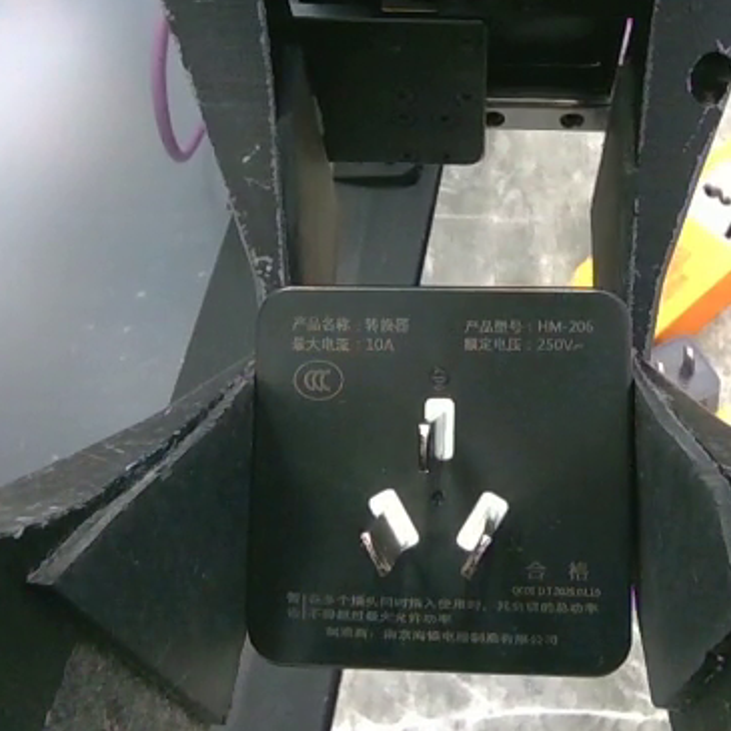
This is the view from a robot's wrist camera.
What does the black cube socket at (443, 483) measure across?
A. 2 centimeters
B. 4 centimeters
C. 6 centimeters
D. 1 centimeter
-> C.
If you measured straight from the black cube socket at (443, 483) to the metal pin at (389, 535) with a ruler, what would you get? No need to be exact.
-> 1 centimeter.
